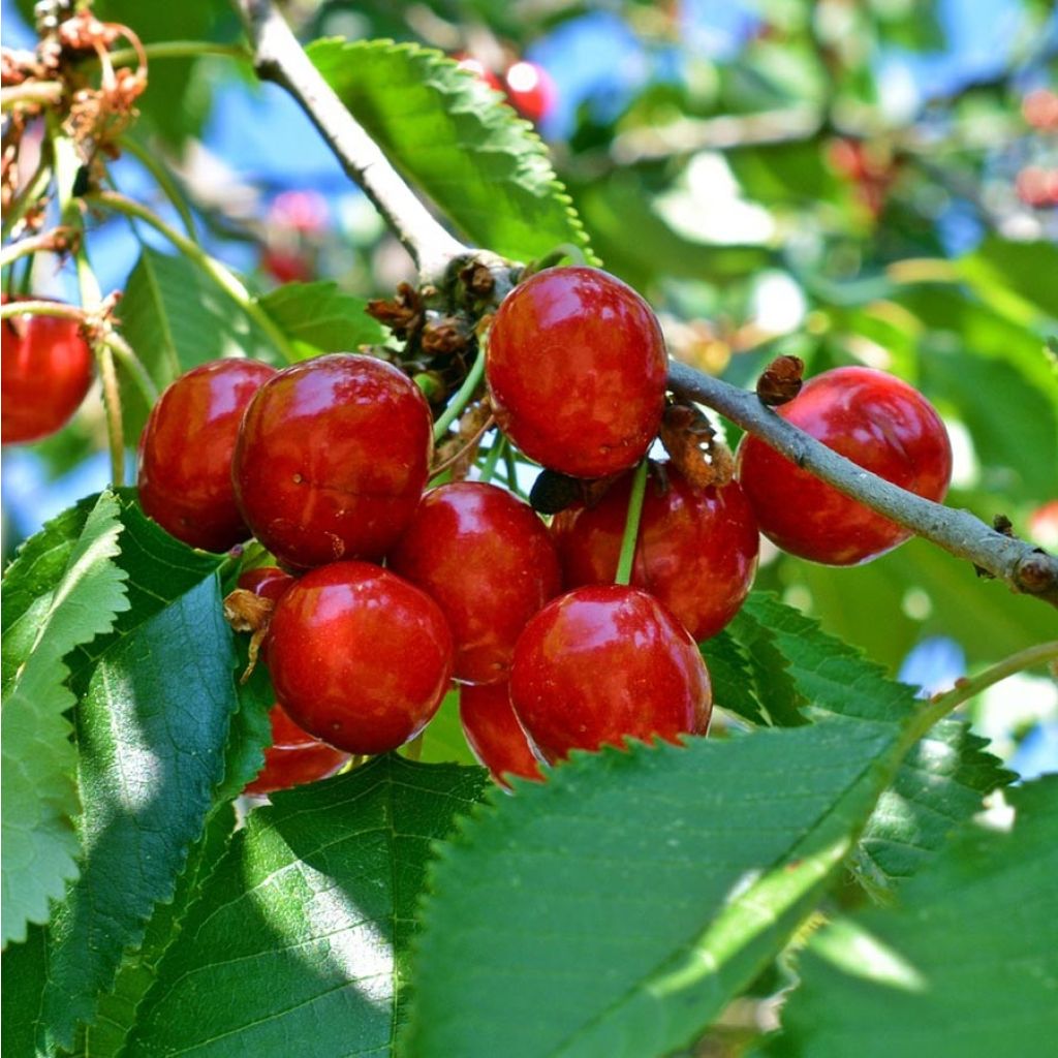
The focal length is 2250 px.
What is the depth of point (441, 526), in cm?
22.3
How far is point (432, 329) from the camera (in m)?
0.24
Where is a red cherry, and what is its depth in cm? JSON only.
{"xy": [334, 459], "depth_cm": 21.8}
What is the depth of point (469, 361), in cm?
24.3
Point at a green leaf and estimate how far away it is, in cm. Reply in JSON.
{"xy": [918, 778], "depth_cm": 23.8}
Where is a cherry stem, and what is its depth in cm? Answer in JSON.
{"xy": [89, 298], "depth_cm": 26.8}
